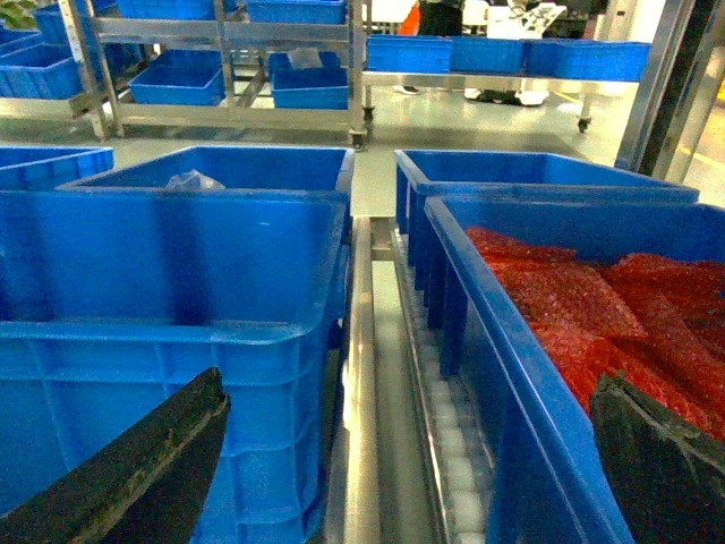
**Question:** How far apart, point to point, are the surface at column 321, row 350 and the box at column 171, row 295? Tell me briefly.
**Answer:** 35.4cm

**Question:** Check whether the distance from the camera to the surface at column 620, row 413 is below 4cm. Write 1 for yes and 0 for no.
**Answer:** 0

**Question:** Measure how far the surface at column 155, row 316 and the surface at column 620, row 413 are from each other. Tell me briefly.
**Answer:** Looks like 57.8cm.

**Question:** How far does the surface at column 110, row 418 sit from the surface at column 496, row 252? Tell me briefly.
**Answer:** They're about 40.1cm apart.

